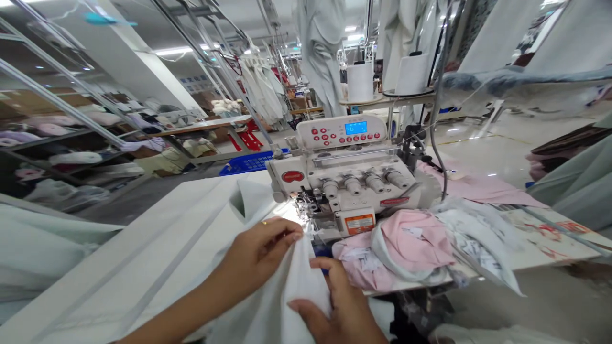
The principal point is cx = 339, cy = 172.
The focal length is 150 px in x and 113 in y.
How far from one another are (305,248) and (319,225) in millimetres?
69

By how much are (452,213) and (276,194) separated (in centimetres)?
35.5

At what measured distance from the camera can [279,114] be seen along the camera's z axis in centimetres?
229.9

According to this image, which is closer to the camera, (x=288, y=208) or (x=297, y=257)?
(x=297, y=257)

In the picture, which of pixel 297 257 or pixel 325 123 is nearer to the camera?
pixel 297 257

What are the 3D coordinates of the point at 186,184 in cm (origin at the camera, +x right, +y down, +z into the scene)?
(-66.7, 6.9, 66.6)

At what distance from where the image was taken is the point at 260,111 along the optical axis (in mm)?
2398

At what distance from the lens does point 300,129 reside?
262mm

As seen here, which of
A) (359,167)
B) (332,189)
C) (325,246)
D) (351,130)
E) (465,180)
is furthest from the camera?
(465,180)

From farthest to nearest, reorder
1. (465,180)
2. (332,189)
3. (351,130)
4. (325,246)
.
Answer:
(465,180) > (325,246) > (351,130) > (332,189)

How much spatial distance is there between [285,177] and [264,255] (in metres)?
0.134

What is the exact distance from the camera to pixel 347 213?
269mm

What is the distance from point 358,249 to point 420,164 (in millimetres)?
410

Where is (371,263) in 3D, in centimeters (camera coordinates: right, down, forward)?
(5.4, 20.0, 25.3)

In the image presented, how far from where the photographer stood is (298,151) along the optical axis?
0.243 metres

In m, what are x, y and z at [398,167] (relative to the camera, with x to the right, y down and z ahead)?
(0.096, -0.011, 0.244)

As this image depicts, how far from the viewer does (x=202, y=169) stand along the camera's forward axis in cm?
271.0

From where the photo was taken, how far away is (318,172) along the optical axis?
243 millimetres

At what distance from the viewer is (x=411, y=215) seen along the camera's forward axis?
10.68 inches

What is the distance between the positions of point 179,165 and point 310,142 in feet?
11.691

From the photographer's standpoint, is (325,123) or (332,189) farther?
(325,123)

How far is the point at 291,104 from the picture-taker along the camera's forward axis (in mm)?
1766

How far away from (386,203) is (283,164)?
0.208m
